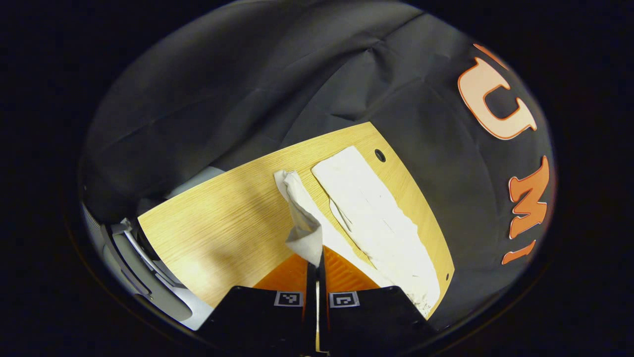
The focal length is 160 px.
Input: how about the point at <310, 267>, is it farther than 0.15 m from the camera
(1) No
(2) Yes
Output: 1
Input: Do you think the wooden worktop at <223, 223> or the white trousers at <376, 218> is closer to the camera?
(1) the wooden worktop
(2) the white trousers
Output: 1
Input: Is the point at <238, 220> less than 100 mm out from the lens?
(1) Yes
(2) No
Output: 2
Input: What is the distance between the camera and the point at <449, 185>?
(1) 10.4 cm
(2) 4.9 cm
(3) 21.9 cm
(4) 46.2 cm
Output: 4
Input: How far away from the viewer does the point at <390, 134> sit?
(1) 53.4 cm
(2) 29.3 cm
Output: 1
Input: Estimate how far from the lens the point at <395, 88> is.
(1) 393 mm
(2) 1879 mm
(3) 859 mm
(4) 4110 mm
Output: 1
